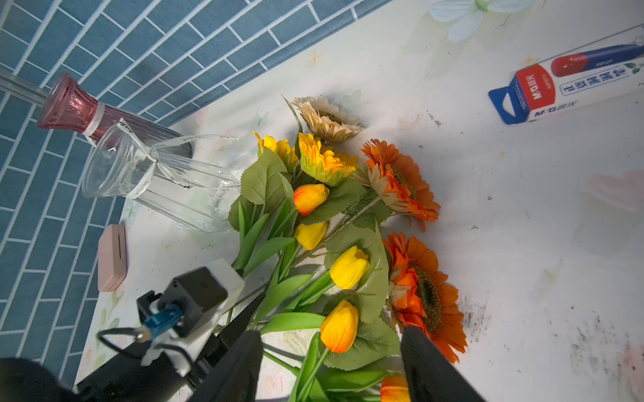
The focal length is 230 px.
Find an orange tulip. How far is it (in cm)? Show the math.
Position in the image: (312, 194)
Edge pixels: (296, 207), (323, 184)
Size in pixels = √((323 - 296)² + (207 - 184)²) = 35 px
Physical size ≈ 4.2 cm
Distance from the camera = focal length × physical size / size in pixels = 230 × 4.2 / 35 = 27.6 cm
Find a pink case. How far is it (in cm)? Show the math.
Position in the image: (112, 260)
Edge pixels: (111, 225), (112, 291)
Size in pixels = √((112 - 111)² + (291 - 225)²) = 66 px
Physical size ≈ 16.0 cm
Distance from the camera = focal length × physical size / size in pixels = 230 × 16.0 / 66 = 55.8 cm
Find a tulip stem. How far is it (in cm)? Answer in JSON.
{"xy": [350, 221], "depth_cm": 27.4}
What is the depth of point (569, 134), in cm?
21.1
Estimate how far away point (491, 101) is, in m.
0.25
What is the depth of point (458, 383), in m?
0.07
